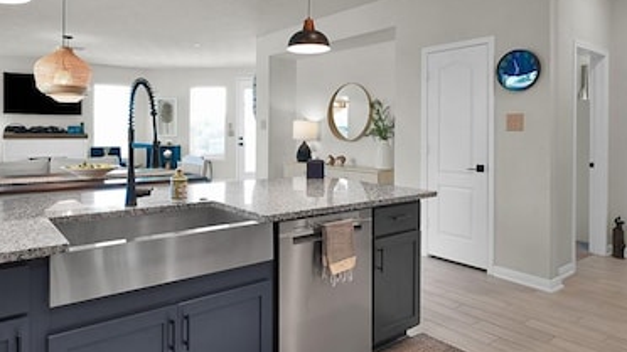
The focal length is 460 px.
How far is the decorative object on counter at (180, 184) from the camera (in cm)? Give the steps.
Endpoints: (179, 167), (179, 201)
Real span ≈ 18.0 cm
Span in pixels = 201 - 167 = 34 px
Distance = focal length · real span / span in pixels = 460 · 18.0 / 34 = 243.5 cm
